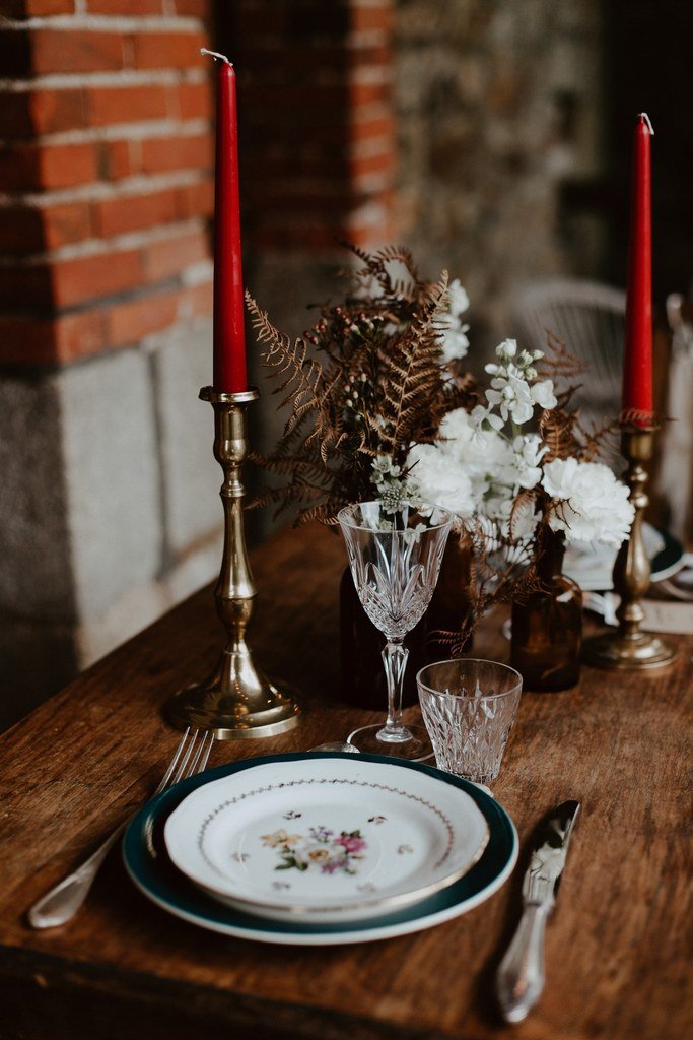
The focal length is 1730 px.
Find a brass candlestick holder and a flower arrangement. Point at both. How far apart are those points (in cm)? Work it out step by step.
Brass candlestick holder: pixel (232, 599), depth ≈ 133.2 cm
Flower arrangement: pixel (438, 429), depth ≈ 132.3 cm
Gap in the image plane ≈ 20.5 cm
Depth gap = 133.2 − 132.3 = 0.9 cm
Distance = √(gap in the image plane² + depth gap²) = √(20.5² + 0.9²) = 20.5 cm
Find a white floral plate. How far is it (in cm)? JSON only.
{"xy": [323, 837], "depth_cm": 114.1}
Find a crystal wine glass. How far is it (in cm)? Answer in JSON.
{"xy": [395, 601], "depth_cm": 127.5}
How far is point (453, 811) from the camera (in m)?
1.144
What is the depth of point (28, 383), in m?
1.740
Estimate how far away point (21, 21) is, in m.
1.641
